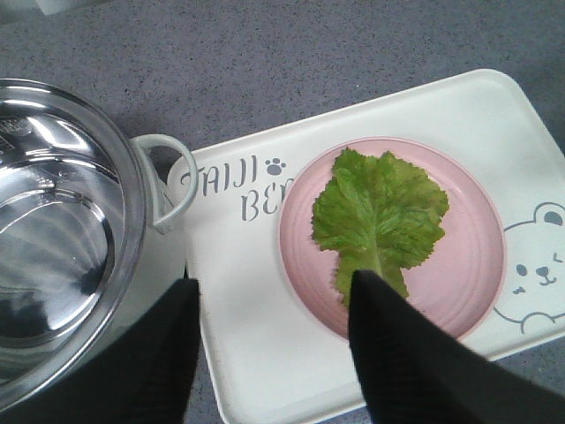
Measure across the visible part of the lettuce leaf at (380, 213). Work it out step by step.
Physical size ≈ 14.2 cm
Edges: (340, 292), (407, 161)
Size in pixels = √((407 − 340)² + (292 − 161)²) = 147 px
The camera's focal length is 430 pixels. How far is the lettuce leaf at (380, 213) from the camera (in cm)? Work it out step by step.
Distance from the camera = focal length × physical size ÷ size in pixels = 430 × 14.2 ÷ 147 = 41.5 cm
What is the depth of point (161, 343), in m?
0.082
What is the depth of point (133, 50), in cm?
50.4
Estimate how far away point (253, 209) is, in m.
0.422
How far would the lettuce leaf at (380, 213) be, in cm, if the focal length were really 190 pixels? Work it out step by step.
Distance from the camera = focal length × physical size ÷ size in pixels = 190 × 14.2 ÷ 147 = 18.4 cm
